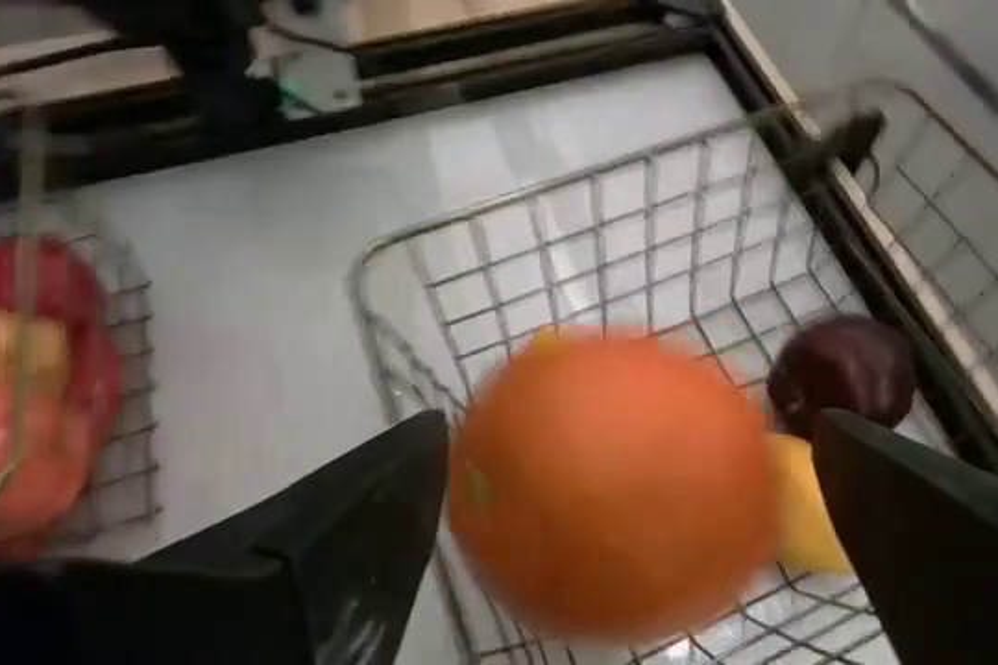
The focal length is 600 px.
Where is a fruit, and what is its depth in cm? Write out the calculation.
Pixel: (841, 368)
Edges: (767, 386), (911, 364)
Size in pixels = √((911 − 767)² + (386 − 364)²) = 146 px
Real size ≈ 7.3 cm
Distance = focal length × real size / size in pixels = 600 × 7.3 / 146 = 30.0 cm
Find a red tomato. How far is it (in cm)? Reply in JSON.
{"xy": [54, 492], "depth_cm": 27.3}
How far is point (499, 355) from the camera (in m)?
0.379
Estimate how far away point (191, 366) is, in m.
0.376
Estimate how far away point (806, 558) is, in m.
0.281
